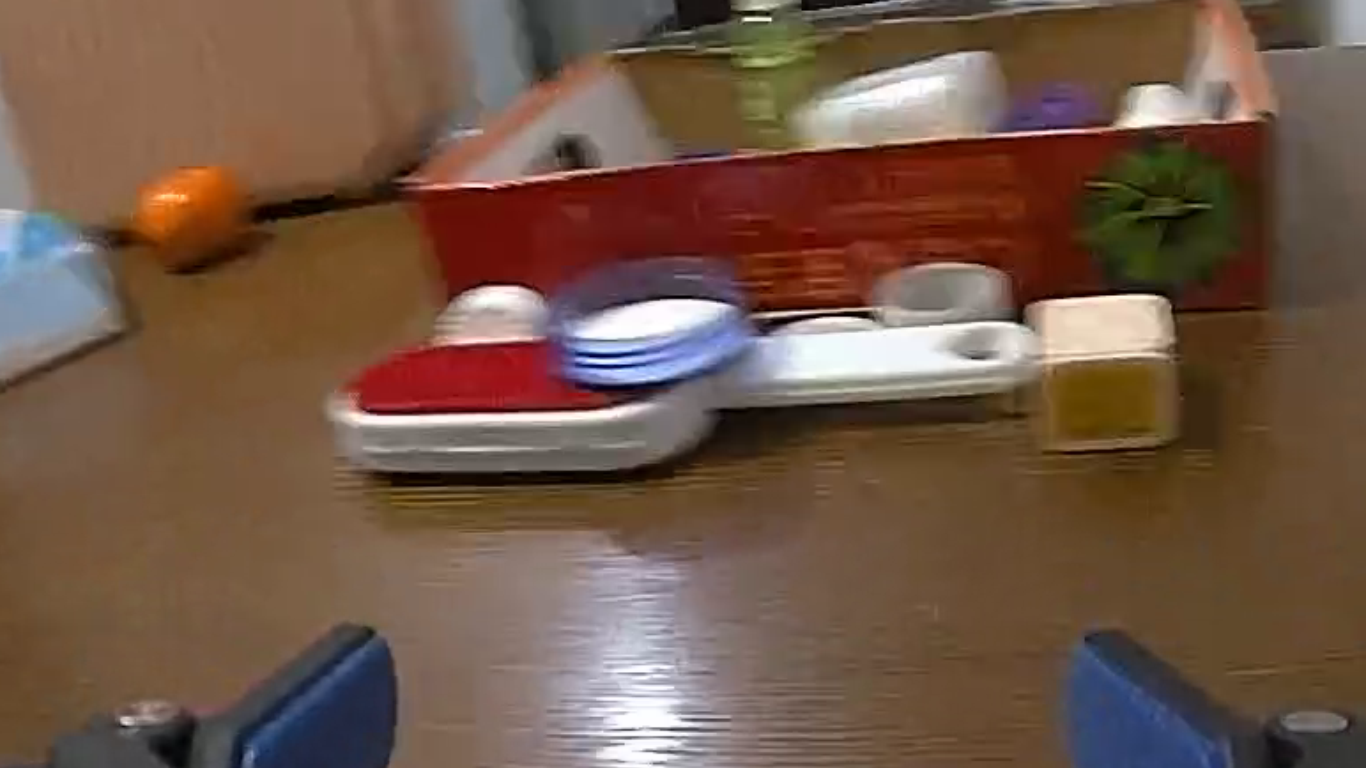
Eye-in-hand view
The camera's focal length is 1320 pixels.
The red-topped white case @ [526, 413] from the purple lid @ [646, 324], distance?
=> ~4.9 centimeters
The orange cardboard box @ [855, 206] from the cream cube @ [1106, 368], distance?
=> ~13.0 centimeters
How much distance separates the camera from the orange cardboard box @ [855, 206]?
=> ~46.9 centimeters
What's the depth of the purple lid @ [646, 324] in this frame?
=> ~43.4 centimeters
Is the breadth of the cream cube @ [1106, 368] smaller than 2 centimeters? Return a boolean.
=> false
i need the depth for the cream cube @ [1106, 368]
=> ~37.0 centimeters
